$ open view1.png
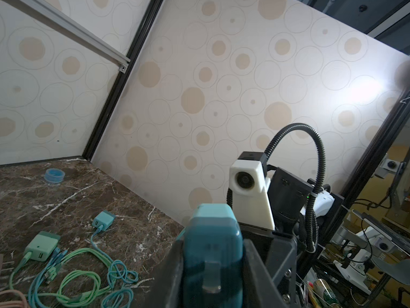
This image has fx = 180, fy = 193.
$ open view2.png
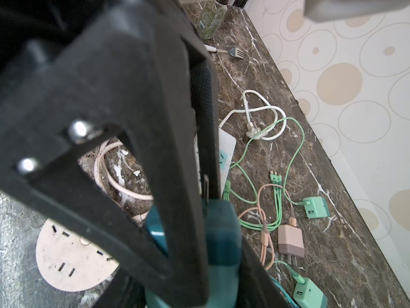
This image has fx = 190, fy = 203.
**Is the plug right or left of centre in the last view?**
right

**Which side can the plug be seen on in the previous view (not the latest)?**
left

